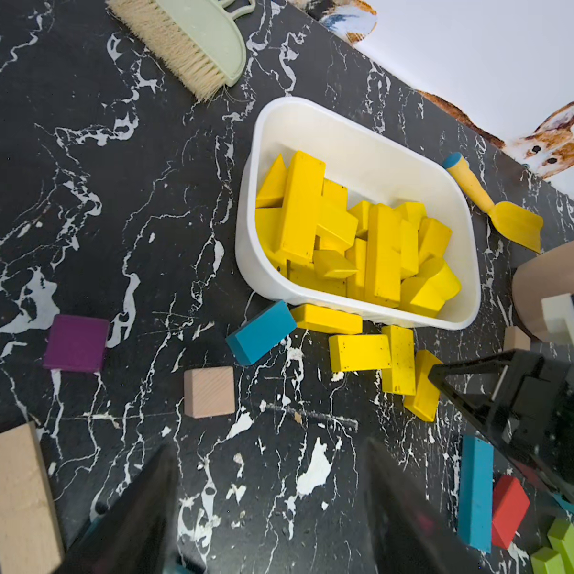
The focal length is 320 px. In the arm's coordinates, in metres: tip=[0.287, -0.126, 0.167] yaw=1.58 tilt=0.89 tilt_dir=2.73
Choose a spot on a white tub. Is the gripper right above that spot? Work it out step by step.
White tub: pixel (386, 174)
Spot straight below the gripper: (173, 423)
Offset right in the picture ~ 0.189 m
Offset up in the picture ~ 0.223 m
Picture right, in the arm's axes = (cos(yaw), sin(yaw)) = (cos(1.58), sin(1.58)) = (-0.009, 1.000)
Picture up, in the arm's axes = (-sin(yaw), cos(yaw)) = (-1.000, -0.009)
Move = offset right * picture right + offset up * picture up = 0.189 * (-0.009, 1.000) + 0.223 * (-1.000, -0.009) = (-0.225, 0.187) m
New position = tip + move = (0.287, -0.126) + (-0.225, 0.187) = (0.062, 0.061) m
Length of the move = sqrt((-0.225)**2 + 0.187**2) = 0.293 m
Lined up (within 0.02 m)? 0.293 >= 0.02, so no
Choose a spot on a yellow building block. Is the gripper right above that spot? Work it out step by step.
Yellow building block: pixel (357, 351)
Spot straight below the gripper: (173, 423)
Offset right in the picture ~ 0.153 m
Offset up in the picture ~ 0.052 m
Picture right, in the arm's axes = (cos(yaw), sin(yaw)) = (cos(1.58), sin(1.58)) = (-0.009, 1.000)
Picture up, in the arm's axes = (-sin(yaw), cos(yaw)) = (-1.000, -0.009)
Move = offset right * picture right + offset up * picture up = 0.153 * (-0.009, 1.000) + 0.052 * (-1.000, -0.009) = (-0.053, 0.153) m
New position = tip + move = (0.287, -0.126) + (-0.053, 0.153) = (0.234, 0.027) m
Length of the move = sqrt((-0.053)**2 + 0.153**2) = 0.162 m
Lined up (within 0.02 m)? 0.162 >= 0.02, so no
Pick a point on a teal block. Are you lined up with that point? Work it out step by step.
Teal block: pixel (261, 333)
Spot straight below the gripper: (173, 423)
Offset right in the picture ~ 0.055 m
Offset up in the picture ~ 0.060 m
Picture right, in the arm's axes = (cos(yaw), sin(yaw)) = (cos(1.58), sin(1.58)) = (-0.009, 1.000)
Picture up, in the arm's axes = (-sin(yaw), cos(yaw)) = (-1.000, -0.009)
Move = offset right * picture right + offset up * picture up = 0.055 * (-0.009, 1.000) + 0.060 * (-1.000, -0.009) = (-0.060, 0.054) m
New position = tip + move = (0.287, -0.126) + (-0.060, 0.054) = (0.227, -0.072) m
Length of the move = sqrt((-0.060)**2 + 0.054**2) = 0.081 m
Lined up (within 0.02 m)? 0.081 >= 0.02, so no
